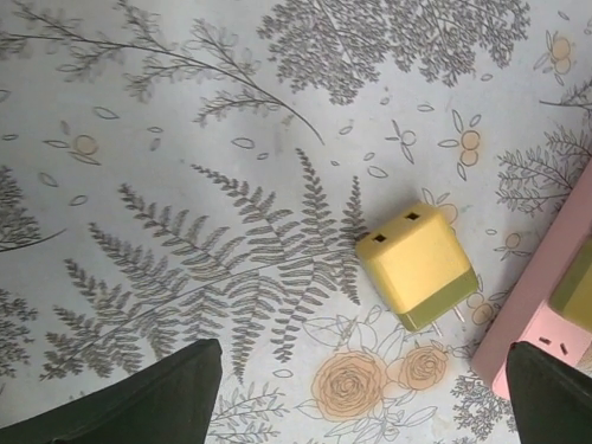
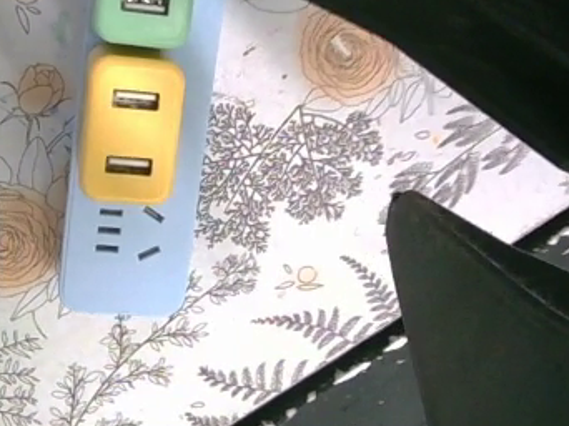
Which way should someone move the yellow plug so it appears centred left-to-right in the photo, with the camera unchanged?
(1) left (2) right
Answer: 2
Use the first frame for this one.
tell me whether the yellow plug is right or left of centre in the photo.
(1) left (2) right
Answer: 2
